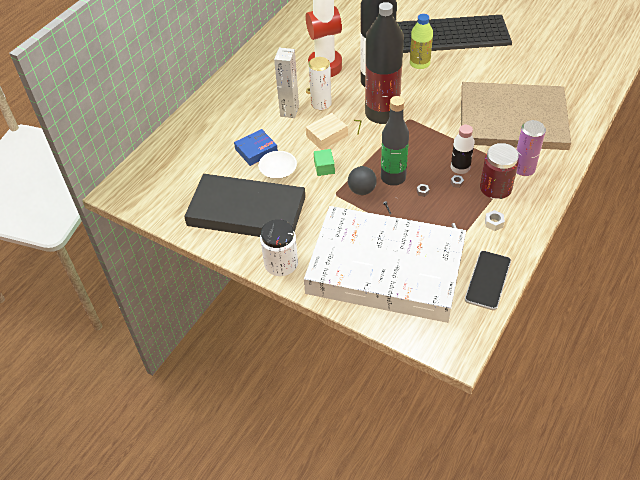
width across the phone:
0.07 meters.
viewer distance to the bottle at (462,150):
1.73 meters.
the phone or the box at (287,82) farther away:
The box.
